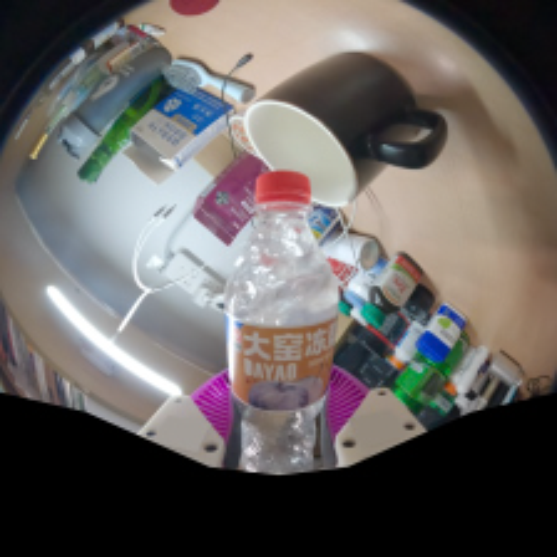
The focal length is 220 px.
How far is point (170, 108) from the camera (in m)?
0.23
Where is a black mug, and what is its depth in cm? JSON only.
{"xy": [329, 123], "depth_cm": 8.4}
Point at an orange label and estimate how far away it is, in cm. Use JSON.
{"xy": [269, 369], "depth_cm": 8.4}
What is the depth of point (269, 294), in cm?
8.2
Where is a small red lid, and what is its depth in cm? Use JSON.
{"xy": [289, 187], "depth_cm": 8.9}
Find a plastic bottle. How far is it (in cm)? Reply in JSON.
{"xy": [282, 294], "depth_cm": 8.2}
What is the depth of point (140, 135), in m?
0.22
